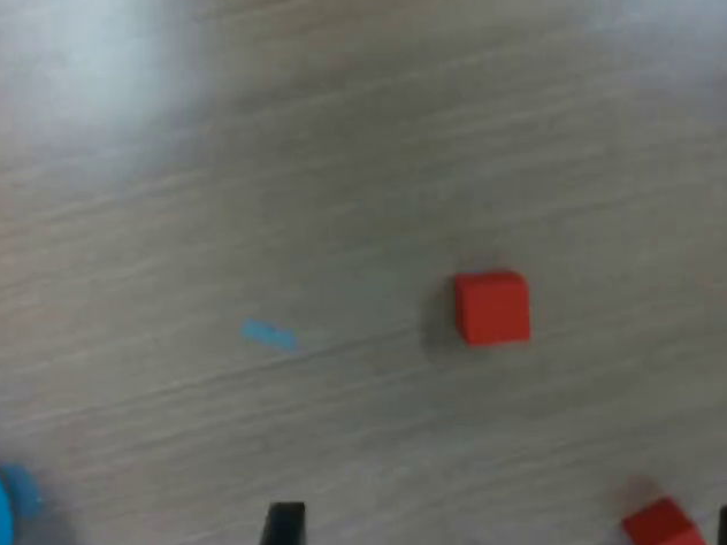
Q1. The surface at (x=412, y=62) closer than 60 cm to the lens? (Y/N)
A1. Y

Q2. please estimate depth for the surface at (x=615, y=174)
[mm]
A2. 297 mm

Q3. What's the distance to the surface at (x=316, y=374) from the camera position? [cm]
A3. 30.6 cm

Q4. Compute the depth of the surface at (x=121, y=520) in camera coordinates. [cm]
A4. 31.3 cm

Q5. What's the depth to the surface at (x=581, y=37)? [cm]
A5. 28.5 cm

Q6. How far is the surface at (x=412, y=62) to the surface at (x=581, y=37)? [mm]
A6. 69 mm

